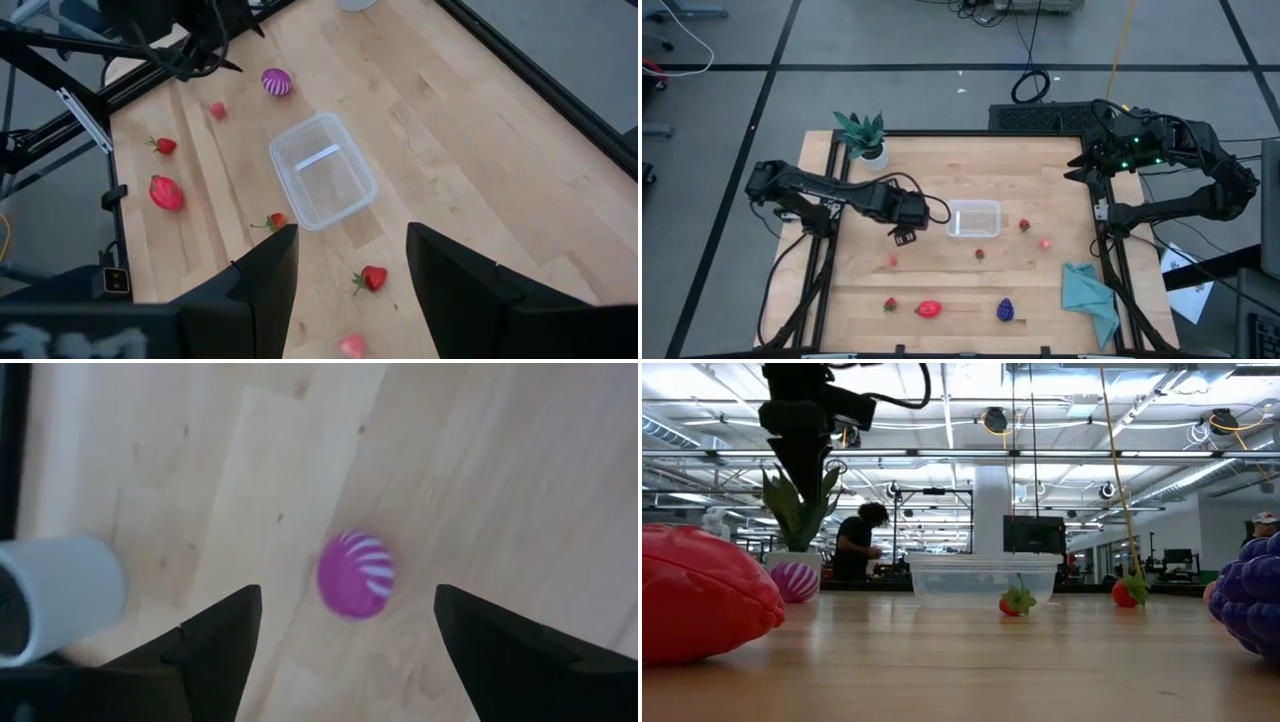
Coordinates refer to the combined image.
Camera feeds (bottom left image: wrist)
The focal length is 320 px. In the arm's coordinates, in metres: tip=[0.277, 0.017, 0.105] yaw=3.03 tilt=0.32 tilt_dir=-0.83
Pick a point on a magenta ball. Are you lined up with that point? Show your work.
Magenta ball: at (356, 574)
Spot straight below the gripper: (373, 560)
Offset right in the image ≈ -0.010 m
Offset up in the image ≈ -0.008 m
Image right, in the arm's axes = (cos(yaw), sin(yaw)) = (cos(3.03), sin(3.03)) = (-0.994, 0.111)
Image up, in the arm's axes = (-sin(yaw), cos(yaw)) = (-0.111, -0.994)
Move = offset right × image right + offset up × image up = -0.010 × (-0.994, 0.111) + (-0.008) × (-0.111, -0.994) = (0.011, 0.007) m
Goal = tip + move = (0.277, 0.017) + (0.011, 0.007) = (0.288, 0.024) m
Length of the move = √(0.011² + 0.007²) = 0.013 m
Lined up (within 0.02 m)? 0.013 < 0.02, so yes
